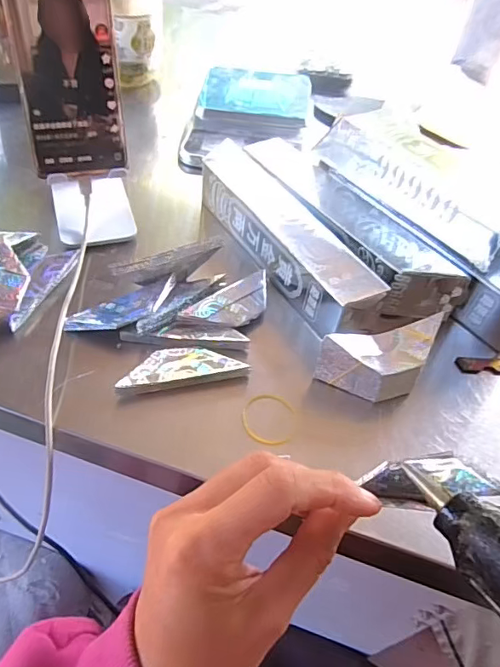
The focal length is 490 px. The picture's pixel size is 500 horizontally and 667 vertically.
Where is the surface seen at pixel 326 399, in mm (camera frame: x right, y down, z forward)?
(52, 47, 343)

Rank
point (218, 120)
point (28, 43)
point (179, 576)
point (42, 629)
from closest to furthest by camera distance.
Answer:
point (179, 576)
point (42, 629)
point (28, 43)
point (218, 120)

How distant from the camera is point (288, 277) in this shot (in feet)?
1.236

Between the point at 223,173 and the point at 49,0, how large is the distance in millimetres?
169

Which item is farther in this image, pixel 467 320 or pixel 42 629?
pixel 467 320

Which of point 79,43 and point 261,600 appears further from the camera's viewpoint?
point 79,43

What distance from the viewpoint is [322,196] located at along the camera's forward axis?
0.448 m

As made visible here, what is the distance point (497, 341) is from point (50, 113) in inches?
14.75

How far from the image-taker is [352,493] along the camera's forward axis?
19.2 cm

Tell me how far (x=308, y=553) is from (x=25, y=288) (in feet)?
0.862

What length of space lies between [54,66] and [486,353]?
0.385 metres

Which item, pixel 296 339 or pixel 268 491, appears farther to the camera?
pixel 296 339

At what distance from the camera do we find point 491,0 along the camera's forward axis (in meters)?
0.633

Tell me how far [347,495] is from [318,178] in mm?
334

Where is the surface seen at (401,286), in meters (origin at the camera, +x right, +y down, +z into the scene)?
(0.108, -0.033, 0.367)

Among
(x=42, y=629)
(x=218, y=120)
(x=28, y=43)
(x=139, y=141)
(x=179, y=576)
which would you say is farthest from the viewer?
(x=139, y=141)

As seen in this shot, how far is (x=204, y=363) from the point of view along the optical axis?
32.6cm

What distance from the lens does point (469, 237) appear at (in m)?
0.392

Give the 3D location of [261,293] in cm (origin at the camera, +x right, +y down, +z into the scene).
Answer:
(0.8, -2.9, 37.7)

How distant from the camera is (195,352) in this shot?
339 millimetres

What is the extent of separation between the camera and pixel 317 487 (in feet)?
0.614

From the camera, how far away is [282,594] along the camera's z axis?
0.645ft

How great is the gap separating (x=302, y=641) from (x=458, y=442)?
372 mm
